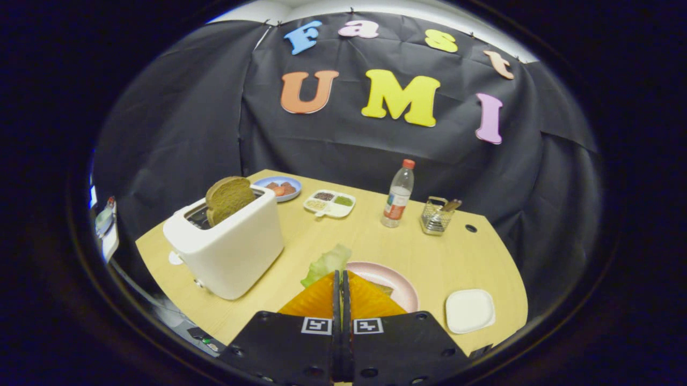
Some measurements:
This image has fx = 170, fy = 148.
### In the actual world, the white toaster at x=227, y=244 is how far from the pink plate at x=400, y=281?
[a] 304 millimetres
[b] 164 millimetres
a

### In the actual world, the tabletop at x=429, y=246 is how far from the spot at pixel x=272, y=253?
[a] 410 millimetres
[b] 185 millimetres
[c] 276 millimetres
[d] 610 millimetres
a

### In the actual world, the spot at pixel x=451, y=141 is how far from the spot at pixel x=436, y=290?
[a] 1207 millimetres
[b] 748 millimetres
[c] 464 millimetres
b

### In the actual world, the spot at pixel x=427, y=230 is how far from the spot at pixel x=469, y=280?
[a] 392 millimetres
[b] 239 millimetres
b

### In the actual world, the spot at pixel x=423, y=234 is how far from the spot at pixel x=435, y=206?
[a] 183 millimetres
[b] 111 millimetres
b

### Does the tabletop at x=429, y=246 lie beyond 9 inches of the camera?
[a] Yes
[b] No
a

